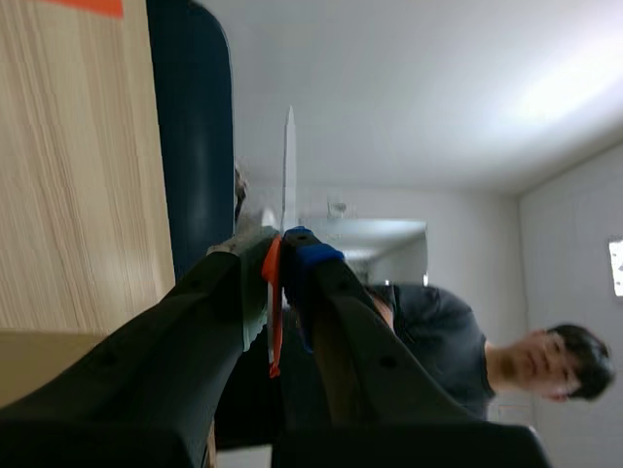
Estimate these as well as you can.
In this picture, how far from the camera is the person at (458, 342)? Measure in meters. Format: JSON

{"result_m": 1.020}

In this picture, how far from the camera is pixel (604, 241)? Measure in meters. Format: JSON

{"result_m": 2.020}

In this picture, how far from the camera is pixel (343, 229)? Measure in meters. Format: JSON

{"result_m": 2.834}

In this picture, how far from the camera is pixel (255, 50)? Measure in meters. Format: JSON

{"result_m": 1.388}

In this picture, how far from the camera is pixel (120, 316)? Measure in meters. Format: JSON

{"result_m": 0.382}

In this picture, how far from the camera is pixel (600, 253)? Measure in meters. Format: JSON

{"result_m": 2.052}

